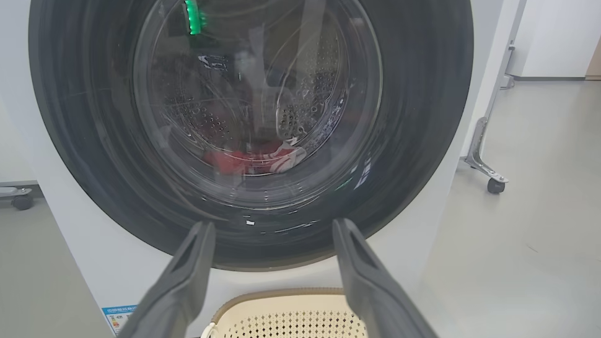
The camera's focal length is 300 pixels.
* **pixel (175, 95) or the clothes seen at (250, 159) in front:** Pixel (175, 95)
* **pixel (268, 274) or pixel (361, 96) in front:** Pixel (361, 96)
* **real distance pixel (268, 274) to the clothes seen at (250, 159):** 195 millimeters
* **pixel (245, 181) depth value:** 424 millimeters
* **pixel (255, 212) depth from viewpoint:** 419 millimeters
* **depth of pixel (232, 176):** 420 millimeters
